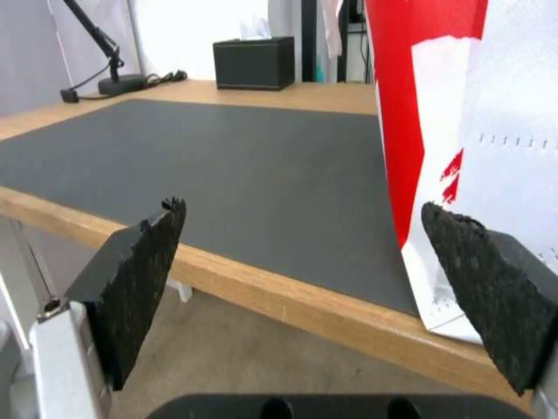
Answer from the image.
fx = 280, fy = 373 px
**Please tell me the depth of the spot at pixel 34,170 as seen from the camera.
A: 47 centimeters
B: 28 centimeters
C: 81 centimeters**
A: 47 centimeters

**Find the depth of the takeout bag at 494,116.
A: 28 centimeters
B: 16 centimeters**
B: 16 centimeters

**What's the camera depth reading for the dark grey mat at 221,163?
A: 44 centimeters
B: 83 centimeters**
A: 44 centimeters

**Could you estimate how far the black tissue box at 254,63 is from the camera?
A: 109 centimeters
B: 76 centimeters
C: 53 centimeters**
B: 76 centimeters

